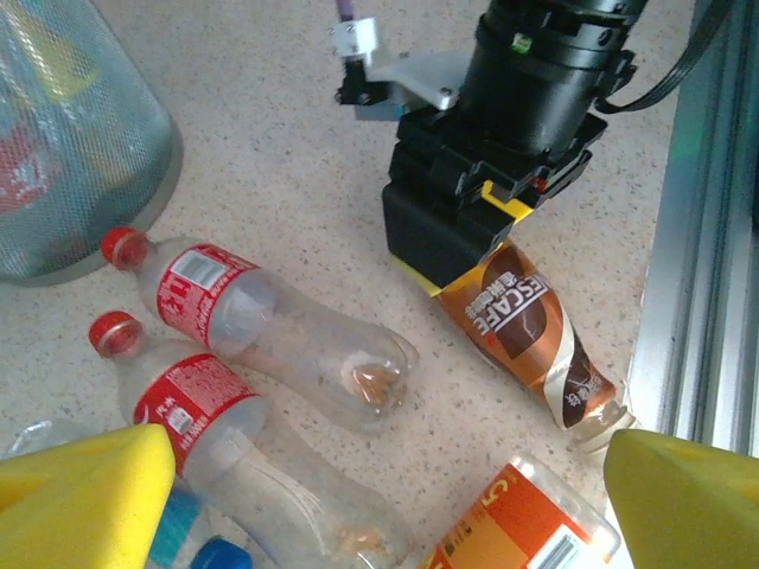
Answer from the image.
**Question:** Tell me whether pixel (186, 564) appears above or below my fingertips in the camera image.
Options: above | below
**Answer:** below

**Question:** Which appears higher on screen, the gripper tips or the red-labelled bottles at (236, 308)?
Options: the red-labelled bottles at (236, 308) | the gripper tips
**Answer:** the red-labelled bottles at (236, 308)

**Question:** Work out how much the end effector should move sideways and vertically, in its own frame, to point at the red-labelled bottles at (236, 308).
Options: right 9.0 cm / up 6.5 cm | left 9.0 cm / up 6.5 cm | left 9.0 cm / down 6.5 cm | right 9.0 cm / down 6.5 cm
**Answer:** left 9.0 cm / down 6.5 cm

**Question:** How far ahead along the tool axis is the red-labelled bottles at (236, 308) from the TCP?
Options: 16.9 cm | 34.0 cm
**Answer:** 16.9 cm

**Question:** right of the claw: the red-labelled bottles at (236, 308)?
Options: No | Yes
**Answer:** No

